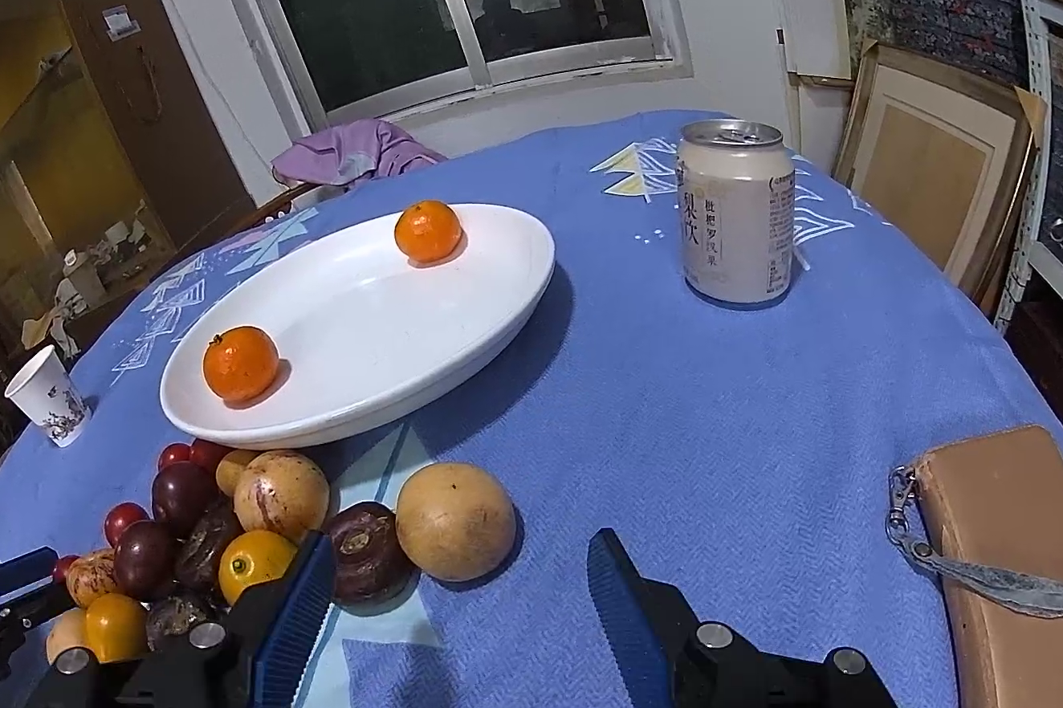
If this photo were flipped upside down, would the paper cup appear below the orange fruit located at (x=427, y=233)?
No.
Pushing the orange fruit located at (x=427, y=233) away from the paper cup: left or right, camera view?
Right.
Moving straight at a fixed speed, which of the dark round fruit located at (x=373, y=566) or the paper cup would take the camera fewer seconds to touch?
The dark round fruit.
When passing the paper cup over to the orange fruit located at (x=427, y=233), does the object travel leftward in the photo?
No.
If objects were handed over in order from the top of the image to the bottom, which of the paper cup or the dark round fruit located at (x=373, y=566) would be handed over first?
The paper cup.
